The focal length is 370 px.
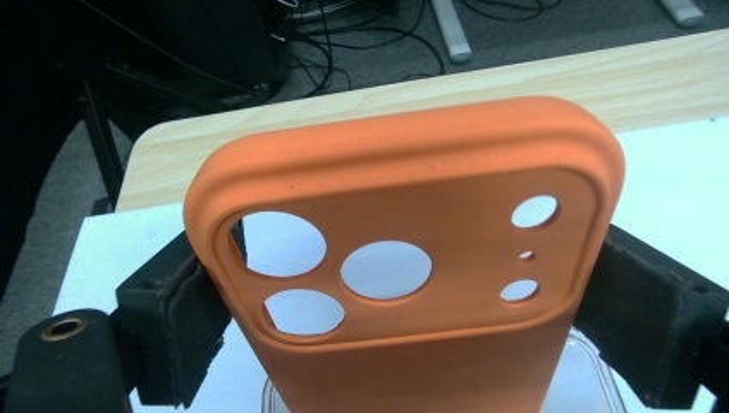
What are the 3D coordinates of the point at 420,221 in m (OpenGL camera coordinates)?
(0.009, -0.002, -0.060)

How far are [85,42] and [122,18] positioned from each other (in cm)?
11.1

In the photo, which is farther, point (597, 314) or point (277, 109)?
point (277, 109)

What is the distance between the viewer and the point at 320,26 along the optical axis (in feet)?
4.70

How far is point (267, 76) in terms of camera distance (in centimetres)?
123.1

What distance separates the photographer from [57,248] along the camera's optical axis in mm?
1087

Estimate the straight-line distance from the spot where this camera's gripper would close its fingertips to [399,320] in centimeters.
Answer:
3.9

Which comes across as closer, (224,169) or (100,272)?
(224,169)

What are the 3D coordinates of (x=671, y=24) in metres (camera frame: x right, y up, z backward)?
(1.001, 0.593, -1.209)

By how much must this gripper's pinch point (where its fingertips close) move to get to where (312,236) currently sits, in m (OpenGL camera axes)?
(-0.041, -0.010, -0.110)

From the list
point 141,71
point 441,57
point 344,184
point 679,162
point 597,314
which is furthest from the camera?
point 441,57

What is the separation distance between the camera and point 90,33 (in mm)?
935

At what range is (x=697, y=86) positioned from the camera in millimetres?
264

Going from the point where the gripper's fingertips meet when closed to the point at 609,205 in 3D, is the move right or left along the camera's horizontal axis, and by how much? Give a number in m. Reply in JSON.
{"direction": "right", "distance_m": 0.030}

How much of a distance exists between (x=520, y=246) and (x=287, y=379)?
62 millimetres

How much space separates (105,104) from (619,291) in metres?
1.24

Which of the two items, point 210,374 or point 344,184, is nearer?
point 344,184

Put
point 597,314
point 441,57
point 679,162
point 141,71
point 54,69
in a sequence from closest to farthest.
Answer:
point 597,314 → point 679,162 → point 54,69 → point 141,71 → point 441,57

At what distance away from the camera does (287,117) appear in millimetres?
296

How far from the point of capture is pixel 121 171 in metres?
1.01

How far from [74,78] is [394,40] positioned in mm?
976

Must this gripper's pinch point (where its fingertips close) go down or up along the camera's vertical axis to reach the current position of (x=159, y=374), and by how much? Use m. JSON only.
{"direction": "down", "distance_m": 0.023}

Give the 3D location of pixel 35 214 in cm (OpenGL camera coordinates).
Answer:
(-103.1, -2.3, -115.8)

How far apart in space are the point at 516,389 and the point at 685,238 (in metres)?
0.16

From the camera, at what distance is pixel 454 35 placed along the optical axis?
128.6cm

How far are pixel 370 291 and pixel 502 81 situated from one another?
0.656ft

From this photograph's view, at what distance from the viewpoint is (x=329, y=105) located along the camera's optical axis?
11.78 inches
